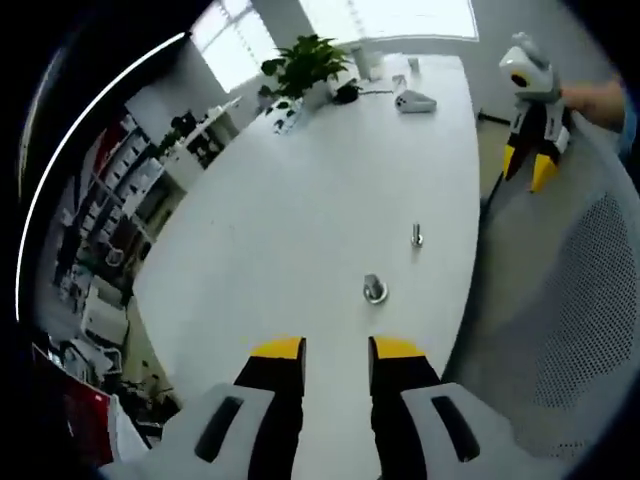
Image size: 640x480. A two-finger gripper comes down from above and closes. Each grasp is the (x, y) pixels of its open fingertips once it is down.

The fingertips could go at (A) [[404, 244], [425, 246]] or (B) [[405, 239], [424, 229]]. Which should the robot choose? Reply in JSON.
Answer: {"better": "B", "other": "slips"}

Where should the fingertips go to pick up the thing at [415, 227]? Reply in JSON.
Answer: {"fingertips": [[399, 238], [432, 231]]}

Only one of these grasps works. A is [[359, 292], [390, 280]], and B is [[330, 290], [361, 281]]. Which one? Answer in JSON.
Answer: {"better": "A", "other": "misses"}

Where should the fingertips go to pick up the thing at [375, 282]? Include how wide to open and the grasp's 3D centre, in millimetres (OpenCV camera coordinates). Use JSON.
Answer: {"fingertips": [[363, 292], [386, 280]], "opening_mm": 39, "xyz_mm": [62, 63, 301]}

